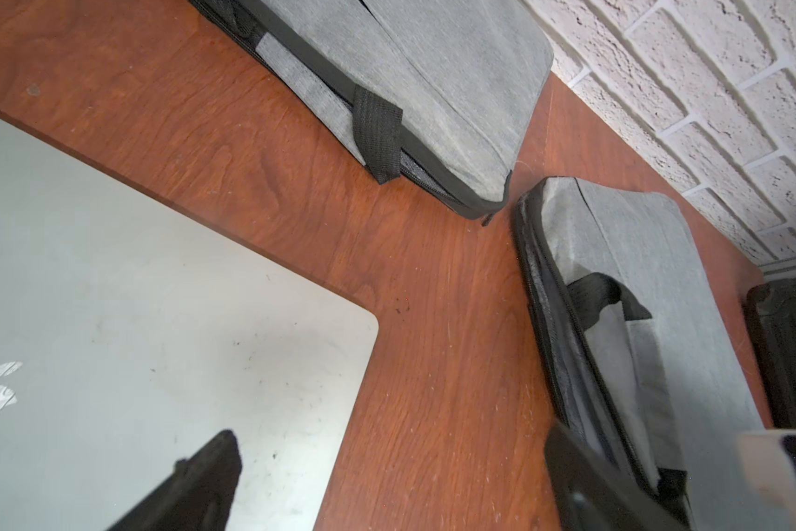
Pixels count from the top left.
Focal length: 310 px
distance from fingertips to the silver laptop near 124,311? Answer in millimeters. 147 mm
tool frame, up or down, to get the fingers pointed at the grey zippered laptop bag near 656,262 down
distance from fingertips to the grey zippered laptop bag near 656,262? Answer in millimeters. 380 mm
